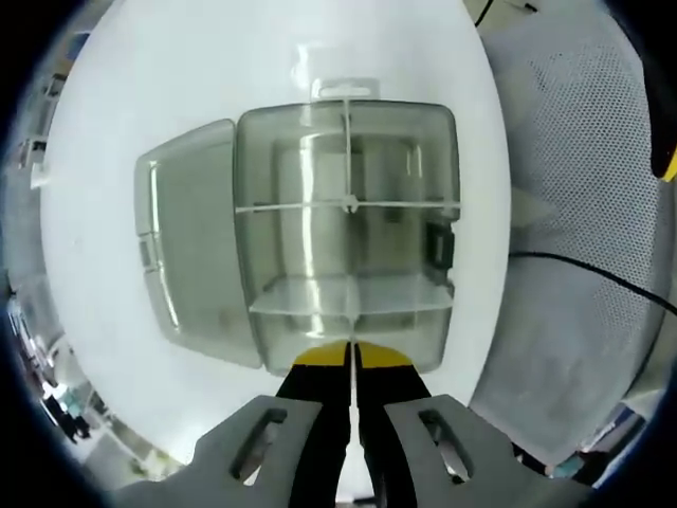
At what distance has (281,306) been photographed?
115 mm

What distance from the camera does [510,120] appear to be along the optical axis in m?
0.144

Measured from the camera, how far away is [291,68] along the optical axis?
0.422ft

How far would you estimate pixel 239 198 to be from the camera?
108 mm

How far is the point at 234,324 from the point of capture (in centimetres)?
14.3

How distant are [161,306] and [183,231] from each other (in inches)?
3.02

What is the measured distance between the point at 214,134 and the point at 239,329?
0.471ft

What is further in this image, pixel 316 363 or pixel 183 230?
pixel 183 230

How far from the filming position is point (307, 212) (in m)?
0.152

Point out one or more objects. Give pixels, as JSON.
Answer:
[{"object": "white round table", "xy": [116, 138]}, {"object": "clear plastic box", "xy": [347, 228]}]

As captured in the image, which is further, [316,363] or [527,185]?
[527,185]

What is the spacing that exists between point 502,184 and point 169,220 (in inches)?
10.78

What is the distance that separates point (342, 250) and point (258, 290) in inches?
2.50

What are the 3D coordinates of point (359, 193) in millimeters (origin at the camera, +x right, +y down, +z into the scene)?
(7, -37, 150)

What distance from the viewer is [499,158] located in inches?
5.68

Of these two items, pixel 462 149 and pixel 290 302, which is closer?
pixel 290 302

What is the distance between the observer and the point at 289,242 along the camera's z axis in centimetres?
15.7

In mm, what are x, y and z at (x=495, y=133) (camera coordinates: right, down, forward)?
(122, -94, 140)
